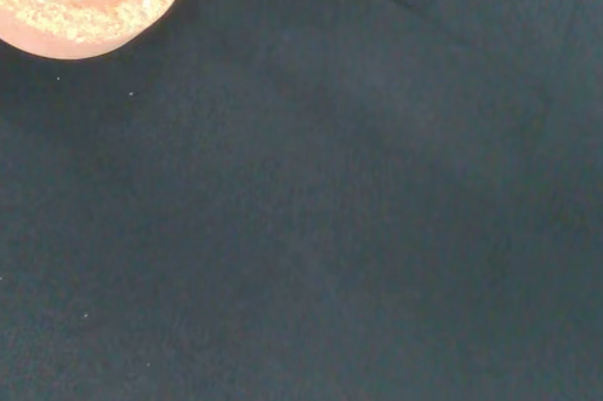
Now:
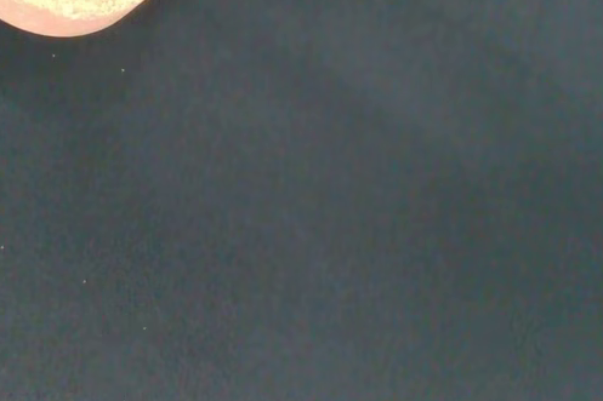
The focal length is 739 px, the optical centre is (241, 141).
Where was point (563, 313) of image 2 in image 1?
[588, 351]
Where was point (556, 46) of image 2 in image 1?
[583, 71]
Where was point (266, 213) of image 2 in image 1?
[277, 244]
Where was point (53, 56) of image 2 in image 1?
[58, 79]
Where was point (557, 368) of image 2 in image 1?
out of view
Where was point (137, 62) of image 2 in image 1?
[145, 86]
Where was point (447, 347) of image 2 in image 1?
[465, 386]
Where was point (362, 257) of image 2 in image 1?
[377, 291]
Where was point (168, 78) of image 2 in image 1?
[177, 102]
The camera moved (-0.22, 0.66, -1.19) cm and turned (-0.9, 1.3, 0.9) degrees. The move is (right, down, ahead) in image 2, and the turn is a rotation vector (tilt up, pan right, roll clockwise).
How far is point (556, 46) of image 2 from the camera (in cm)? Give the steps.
Match in image 1: (583, 71)
Lens distortion: small
Without the rotation = (583, 71) rotated by (0.9, -1.3, -0.9) degrees = (562, 55)
Parallax in y = 55 - 46 = 9 px, too small to triangulate
Estimated depth ≈ 39.4 cm
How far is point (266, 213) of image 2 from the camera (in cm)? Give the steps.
Match in image 1: (277, 244)
Lens distortion: small
Without the rotation = (277, 244) rotated by (0.9, -1.3, -0.9) degrees = (262, 232)
Parallax in y = 232 - 213 = 19 px
Pixels from centre = 232 - 141 = 91 px
Depth = (focal length * move down - pixels from centre * move ahead) / parallax = (739 * 0.66 - 91 * (-1.19)) / 19 = (487.74 - (-108.29)) / 19 = 596.03 / 19 = 31.4 cm
